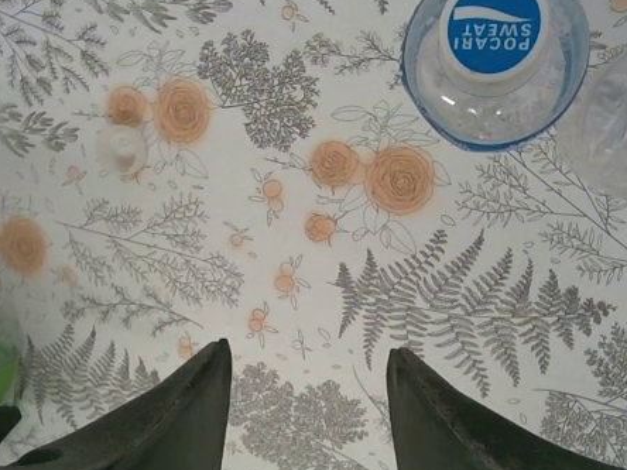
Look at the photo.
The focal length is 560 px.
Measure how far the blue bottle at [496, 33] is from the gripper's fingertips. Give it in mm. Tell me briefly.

101 mm away.

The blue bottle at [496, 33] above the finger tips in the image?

Yes.

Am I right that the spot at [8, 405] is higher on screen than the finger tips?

No.

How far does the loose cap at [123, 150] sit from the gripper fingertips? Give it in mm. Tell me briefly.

282 mm away.

